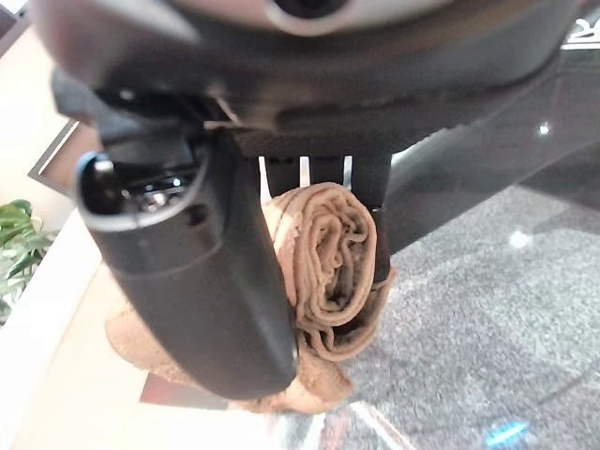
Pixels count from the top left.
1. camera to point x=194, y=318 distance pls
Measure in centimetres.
About 7.2cm.
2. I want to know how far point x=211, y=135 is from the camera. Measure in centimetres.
6.1cm, roughly.
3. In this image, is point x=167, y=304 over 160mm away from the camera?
No
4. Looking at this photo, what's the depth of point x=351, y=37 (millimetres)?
It's about 43mm away.
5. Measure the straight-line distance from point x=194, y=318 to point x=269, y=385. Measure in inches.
Looks like 1.4in.
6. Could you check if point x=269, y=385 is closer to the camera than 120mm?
Yes
